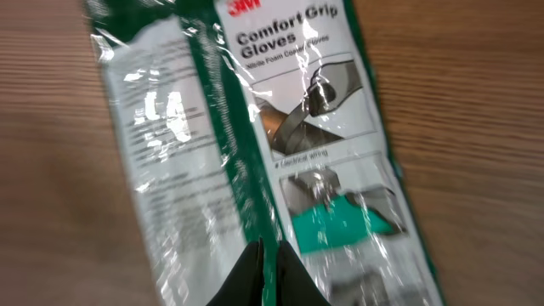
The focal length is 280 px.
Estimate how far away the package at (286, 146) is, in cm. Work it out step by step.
Actual span: about 13.9 cm
Endpoints: (131, 187), (381, 121)
Span in pixels = sqrt((381 - 131)^2 + (187 - 121)^2) = 259 px
Distance = focal length * actual span / span in pixels = 280 * 13.9 / 259 = 15.0 cm
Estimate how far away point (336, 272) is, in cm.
13.8
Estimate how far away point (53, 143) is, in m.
0.163
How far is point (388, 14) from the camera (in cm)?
13.5
